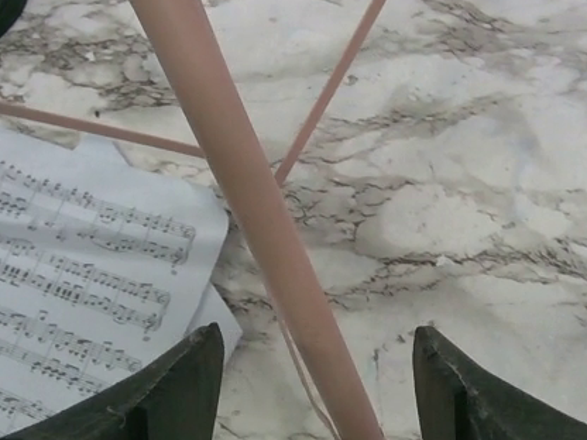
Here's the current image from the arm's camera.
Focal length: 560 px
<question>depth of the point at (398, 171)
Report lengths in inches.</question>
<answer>about 13.1 in</answer>
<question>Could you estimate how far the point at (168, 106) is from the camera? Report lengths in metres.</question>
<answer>about 0.378 m</answer>
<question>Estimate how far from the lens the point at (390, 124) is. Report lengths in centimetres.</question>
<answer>about 34.5 cm</answer>
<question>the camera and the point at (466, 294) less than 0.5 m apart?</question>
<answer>yes</answer>
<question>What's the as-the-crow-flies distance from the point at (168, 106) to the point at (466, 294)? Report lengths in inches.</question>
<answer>about 8.9 in</answer>
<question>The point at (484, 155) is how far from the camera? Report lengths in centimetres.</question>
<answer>about 32.7 cm</answer>
